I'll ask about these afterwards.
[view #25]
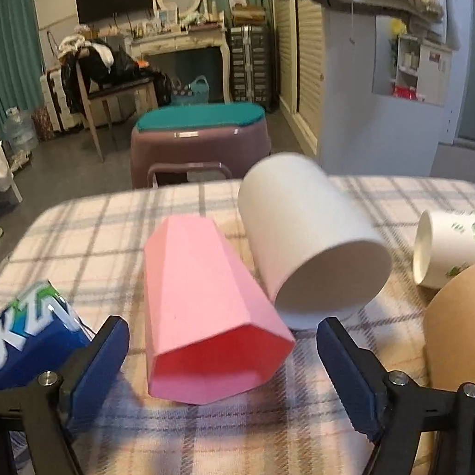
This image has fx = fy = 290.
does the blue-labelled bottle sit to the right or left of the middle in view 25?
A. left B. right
A. left
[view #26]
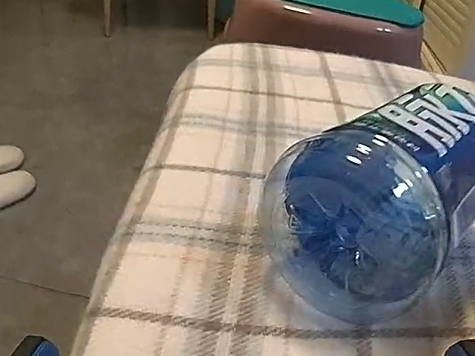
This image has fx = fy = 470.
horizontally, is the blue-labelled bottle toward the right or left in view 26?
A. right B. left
A. right
